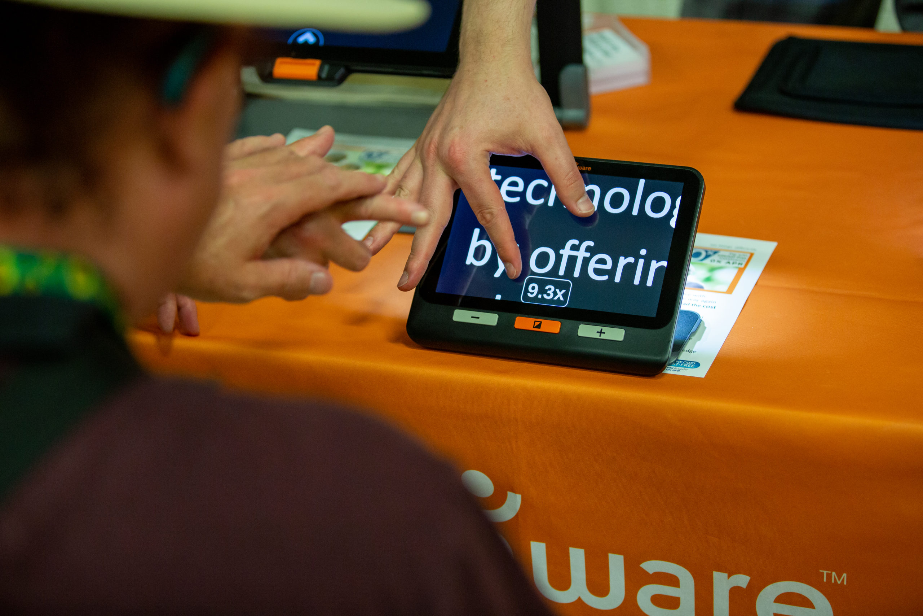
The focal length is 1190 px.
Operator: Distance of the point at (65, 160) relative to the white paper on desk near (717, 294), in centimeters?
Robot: 52.8 cm.
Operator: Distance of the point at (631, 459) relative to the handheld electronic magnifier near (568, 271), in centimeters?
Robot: 14.1 cm.
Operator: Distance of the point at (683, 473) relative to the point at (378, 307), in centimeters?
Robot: 27.0 cm.
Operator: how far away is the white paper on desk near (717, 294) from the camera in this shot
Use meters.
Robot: 0.897 m.
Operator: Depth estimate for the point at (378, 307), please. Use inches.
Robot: 36.6 in.
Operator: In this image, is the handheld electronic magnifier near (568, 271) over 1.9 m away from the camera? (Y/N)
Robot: N.
